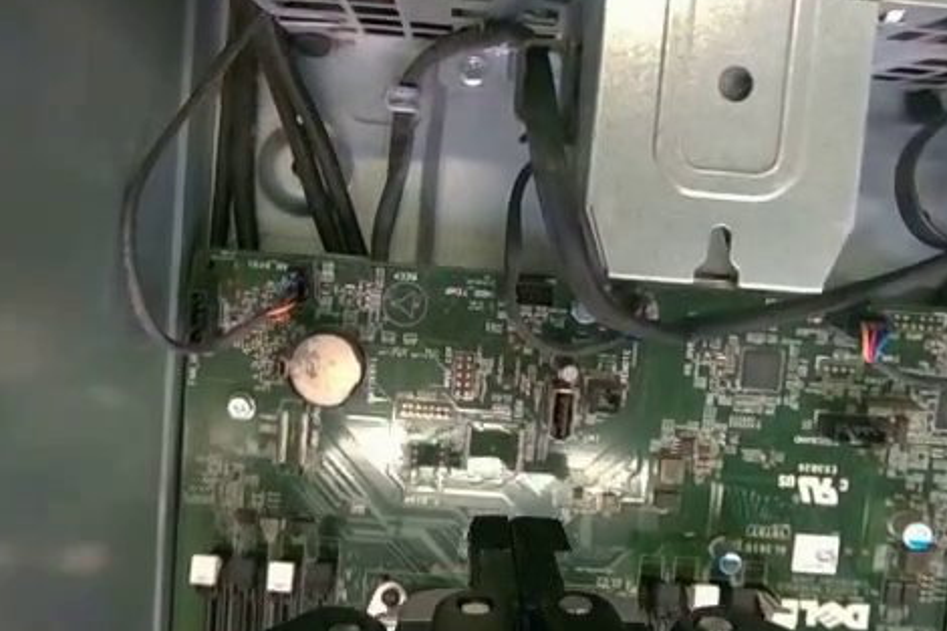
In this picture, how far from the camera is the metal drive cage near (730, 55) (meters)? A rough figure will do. 0.14 m
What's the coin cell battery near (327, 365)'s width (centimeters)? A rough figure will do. 2 cm
